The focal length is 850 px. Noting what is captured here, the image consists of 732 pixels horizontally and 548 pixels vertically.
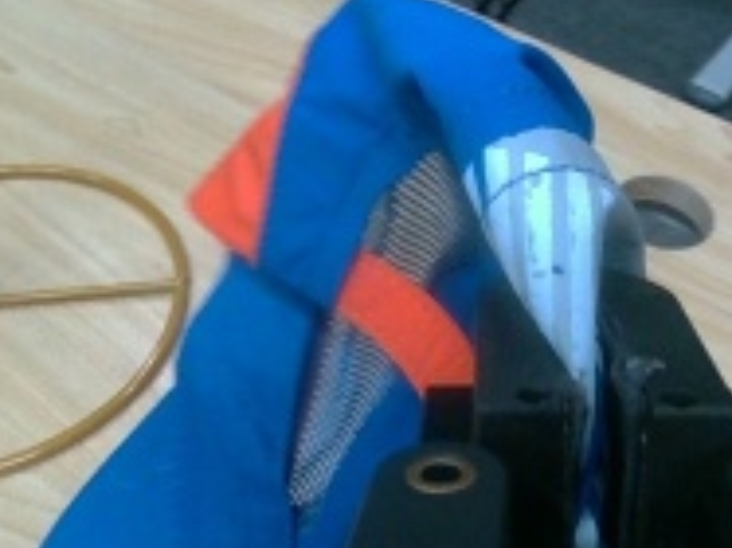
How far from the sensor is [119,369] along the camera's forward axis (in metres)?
0.340

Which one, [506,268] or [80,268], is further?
[80,268]

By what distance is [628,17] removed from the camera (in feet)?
5.133

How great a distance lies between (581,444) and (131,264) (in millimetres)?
317

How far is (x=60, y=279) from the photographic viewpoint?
37.1 centimetres

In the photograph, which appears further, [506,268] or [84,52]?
[84,52]

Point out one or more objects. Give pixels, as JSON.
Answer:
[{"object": "blue cap", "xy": [303, 405]}]

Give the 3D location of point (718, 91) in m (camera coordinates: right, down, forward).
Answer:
(0.589, -0.306, 1.364)

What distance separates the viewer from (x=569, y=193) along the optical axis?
0.108 meters

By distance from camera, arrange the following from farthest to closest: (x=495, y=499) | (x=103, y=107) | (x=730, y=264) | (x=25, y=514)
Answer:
1. (x=103, y=107)
2. (x=730, y=264)
3. (x=25, y=514)
4. (x=495, y=499)

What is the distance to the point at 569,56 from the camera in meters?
0.471

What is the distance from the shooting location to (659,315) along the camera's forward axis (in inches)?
3.64

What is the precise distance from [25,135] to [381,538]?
41.0 cm

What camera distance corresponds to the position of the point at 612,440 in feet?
0.276

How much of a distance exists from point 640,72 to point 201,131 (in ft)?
3.921

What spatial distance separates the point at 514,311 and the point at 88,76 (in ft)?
1.350

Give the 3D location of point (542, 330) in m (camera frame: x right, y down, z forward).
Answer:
(0.020, 0.006, 0.093)

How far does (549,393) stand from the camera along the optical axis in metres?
0.080
